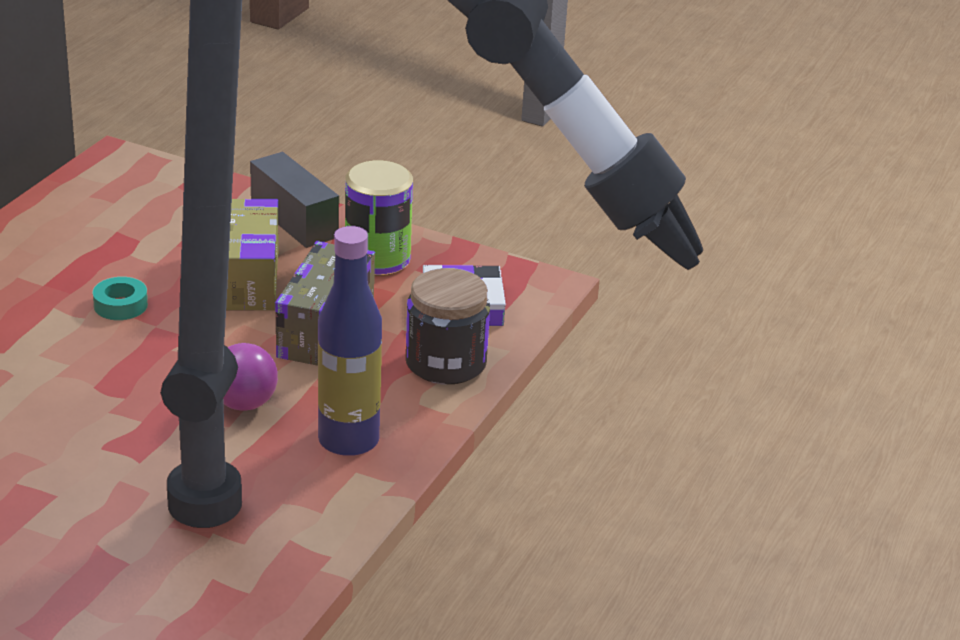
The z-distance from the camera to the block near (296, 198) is 2.1m.
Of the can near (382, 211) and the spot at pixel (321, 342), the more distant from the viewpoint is the can near (382, 211).
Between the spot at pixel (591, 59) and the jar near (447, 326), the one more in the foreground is the jar near (447, 326).
